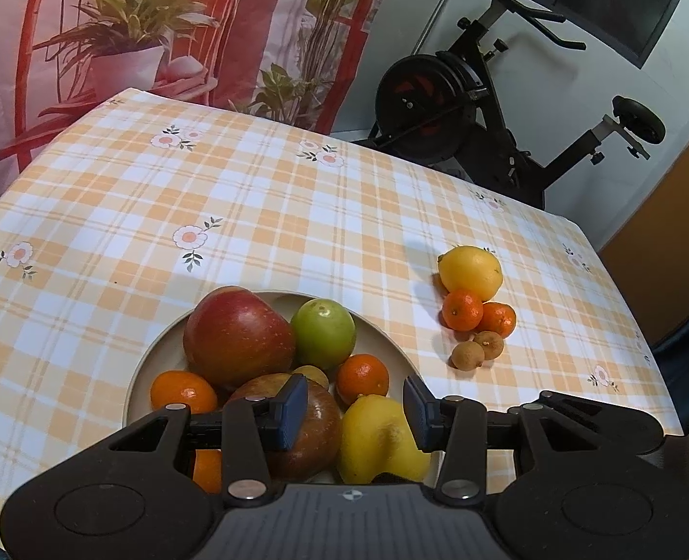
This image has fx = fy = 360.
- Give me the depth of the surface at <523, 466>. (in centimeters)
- around 7.3cm
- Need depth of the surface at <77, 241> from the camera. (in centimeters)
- around 25.3cm
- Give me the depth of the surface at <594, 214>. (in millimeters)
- around 1206mm
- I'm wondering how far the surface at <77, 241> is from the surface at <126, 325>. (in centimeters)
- around 10.5cm
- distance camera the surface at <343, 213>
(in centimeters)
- around 38.5cm
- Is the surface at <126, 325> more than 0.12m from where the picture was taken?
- yes
